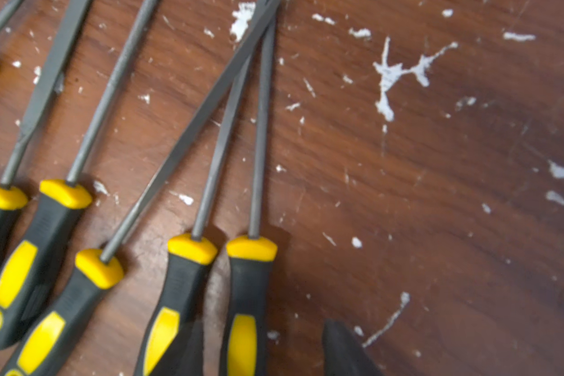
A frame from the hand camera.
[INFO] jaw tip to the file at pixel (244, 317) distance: 0.9cm
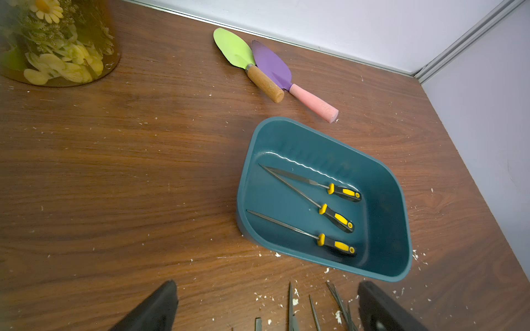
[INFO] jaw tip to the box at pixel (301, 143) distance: 23.1cm
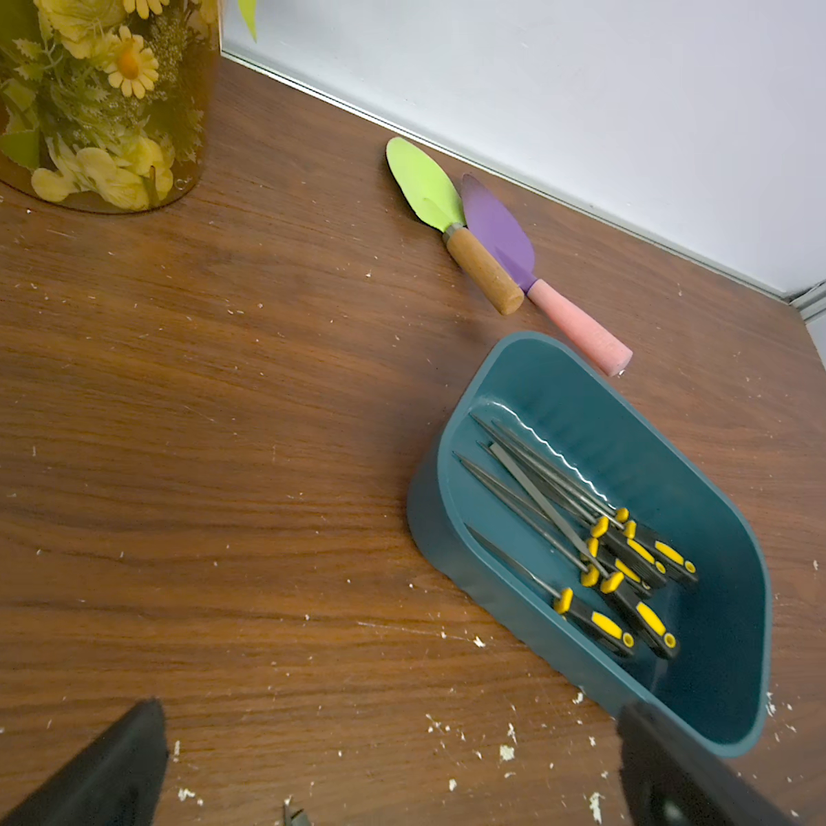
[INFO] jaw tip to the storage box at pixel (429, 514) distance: 16.0cm
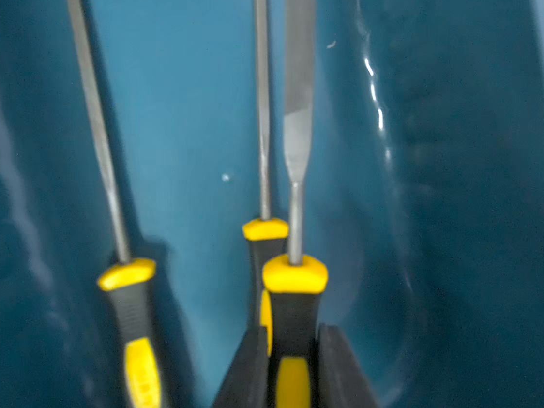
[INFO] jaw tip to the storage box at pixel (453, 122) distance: 8.6cm
